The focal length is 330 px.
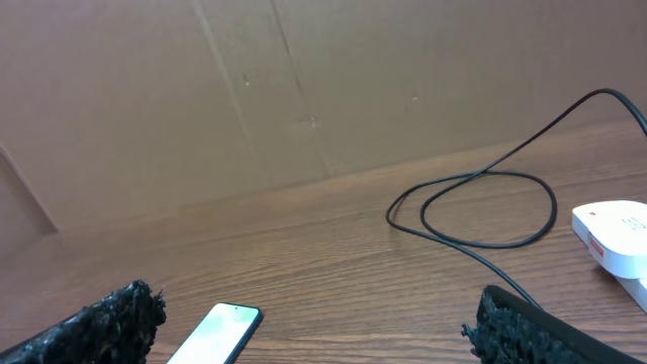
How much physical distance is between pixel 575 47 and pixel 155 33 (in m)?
0.72

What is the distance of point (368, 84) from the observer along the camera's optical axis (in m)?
0.58

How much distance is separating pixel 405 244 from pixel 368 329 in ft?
0.42

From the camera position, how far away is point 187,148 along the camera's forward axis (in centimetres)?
71.2

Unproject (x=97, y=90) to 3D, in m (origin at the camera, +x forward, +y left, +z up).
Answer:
(0.698, 0.479, 0.193)

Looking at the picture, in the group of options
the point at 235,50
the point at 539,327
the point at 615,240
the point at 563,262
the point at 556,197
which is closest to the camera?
the point at 539,327

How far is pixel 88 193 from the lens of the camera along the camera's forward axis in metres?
0.83

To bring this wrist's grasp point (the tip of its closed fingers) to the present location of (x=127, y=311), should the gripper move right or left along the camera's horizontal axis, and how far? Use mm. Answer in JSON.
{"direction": "left", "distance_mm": 47}

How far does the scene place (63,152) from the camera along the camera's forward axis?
792 mm

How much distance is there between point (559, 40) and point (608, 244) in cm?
37.8

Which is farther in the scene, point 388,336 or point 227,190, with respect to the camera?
point 227,190

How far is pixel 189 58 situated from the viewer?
2.049ft

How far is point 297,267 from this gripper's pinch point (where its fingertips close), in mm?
352

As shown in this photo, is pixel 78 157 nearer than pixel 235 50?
No

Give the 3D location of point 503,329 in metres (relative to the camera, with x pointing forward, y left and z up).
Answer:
(0.082, -0.046, -0.038)

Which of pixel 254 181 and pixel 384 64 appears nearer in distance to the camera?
pixel 384 64

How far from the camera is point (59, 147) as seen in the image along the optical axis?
78.9 cm

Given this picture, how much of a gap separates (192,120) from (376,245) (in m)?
0.47

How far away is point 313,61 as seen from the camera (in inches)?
22.79

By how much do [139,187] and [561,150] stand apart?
2.821 ft

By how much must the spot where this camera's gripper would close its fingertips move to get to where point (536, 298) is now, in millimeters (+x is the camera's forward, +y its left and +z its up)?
(190, -190, -69)

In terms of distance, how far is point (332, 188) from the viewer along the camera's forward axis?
24.55 inches

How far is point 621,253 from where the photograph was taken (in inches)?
9.62

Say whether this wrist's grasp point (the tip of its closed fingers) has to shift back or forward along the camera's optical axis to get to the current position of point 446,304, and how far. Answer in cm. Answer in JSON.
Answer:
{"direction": "forward", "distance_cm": 21.6}

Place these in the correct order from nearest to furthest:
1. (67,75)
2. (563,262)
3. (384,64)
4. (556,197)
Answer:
(563,262) < (556,197) < (384,64) < (67,75)

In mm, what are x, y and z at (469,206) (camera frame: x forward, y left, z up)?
(436, -199, -35)

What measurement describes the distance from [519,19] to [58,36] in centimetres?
85.5
